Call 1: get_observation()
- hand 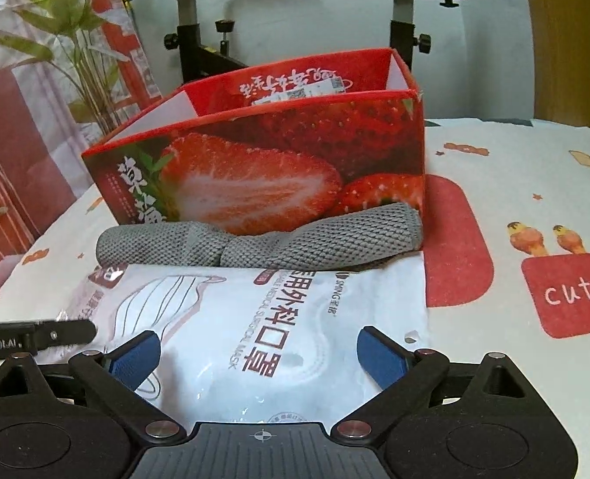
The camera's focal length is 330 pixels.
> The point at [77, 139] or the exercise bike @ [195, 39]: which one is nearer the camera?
The point at [77, 139].
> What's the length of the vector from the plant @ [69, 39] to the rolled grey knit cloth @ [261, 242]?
Around 65.9 centimetres.
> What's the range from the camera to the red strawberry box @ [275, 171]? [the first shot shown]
Around 23.7 centimetres.
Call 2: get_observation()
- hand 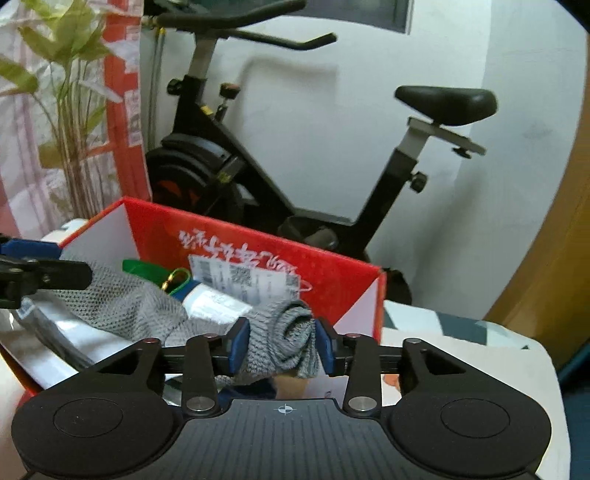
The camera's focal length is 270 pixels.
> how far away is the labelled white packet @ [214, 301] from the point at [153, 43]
Around 108.8 centimetres.
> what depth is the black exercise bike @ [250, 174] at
Around 73.4 centimetres.
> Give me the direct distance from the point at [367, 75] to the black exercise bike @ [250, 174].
Around 49.9 centimetres.
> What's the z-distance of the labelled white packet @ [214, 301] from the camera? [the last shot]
Around 28.1 centimetres.
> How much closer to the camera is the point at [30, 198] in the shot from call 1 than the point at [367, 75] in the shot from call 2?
27.3 centimetres.
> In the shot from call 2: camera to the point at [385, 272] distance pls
Around 104.6 centimetres.
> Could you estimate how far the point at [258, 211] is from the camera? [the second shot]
Around 79.6 centimetres.
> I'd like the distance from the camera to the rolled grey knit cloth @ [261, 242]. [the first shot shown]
Around 25.4 centimetres.
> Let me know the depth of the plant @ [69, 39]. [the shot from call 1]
Around 47.2 centimetres.
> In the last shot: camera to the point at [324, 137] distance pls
Around 87.1 centimetres.
